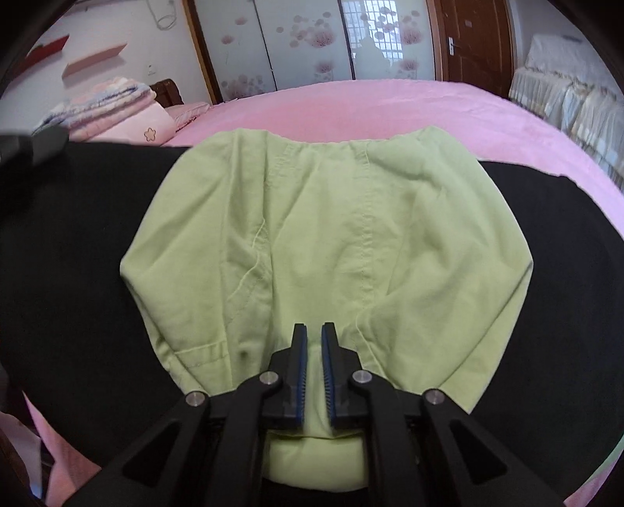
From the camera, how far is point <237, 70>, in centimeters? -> Around 159 centimeters.
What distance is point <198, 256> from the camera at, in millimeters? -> 133 millimeters from the camera.
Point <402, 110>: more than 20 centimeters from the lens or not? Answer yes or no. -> yes
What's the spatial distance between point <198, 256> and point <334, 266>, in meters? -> Around 0.08 meters.
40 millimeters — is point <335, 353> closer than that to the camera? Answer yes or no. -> no
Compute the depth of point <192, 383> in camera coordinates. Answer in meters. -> Estimated at 0.11 meters.
